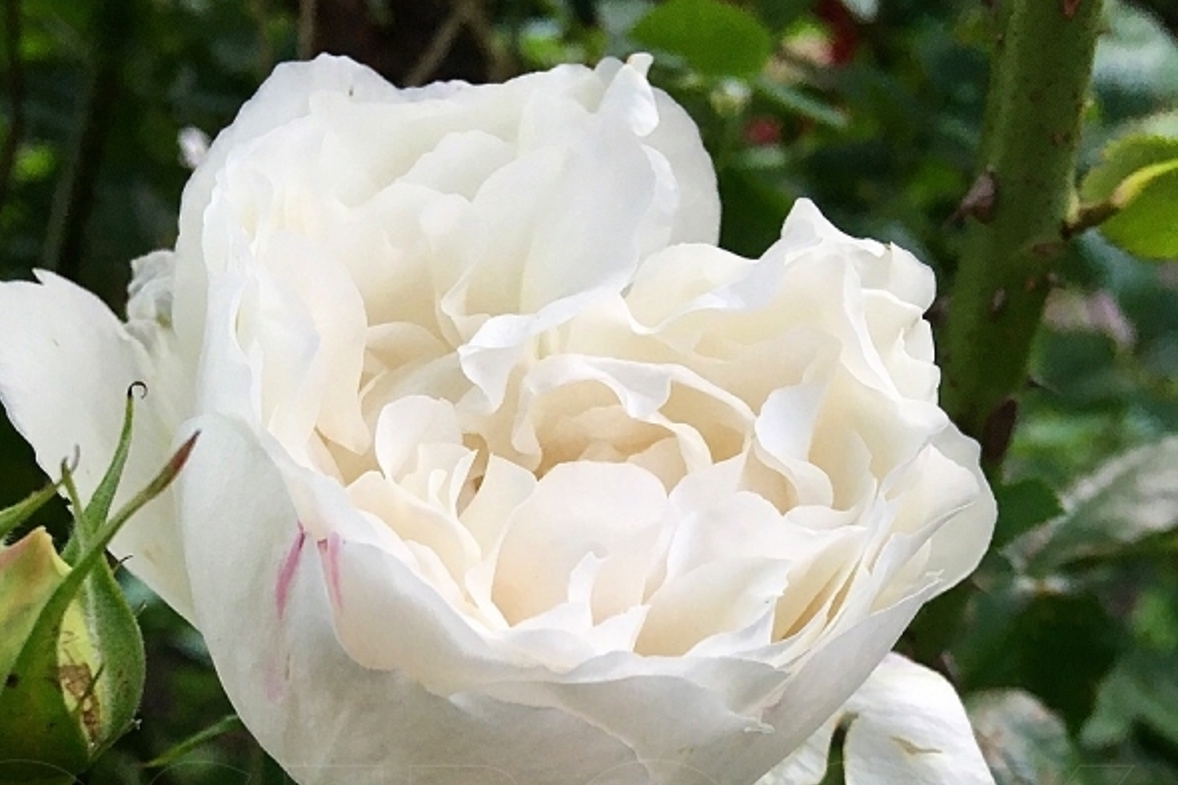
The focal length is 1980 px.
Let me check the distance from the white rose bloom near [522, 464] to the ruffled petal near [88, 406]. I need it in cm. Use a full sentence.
A string stretched from the white rose bloom near [522, 464] to the ruffled petal near [88, 406] would measure 3.5 centimeters.
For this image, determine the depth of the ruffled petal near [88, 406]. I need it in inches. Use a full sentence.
From where the picture was taken, the ruffled petal near [88, 406] is about 6.2 inches away.
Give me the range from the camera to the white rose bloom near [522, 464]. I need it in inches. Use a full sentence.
Looking through the camera, the white rose bloom near [522, 464] is about 6.3 inches away.
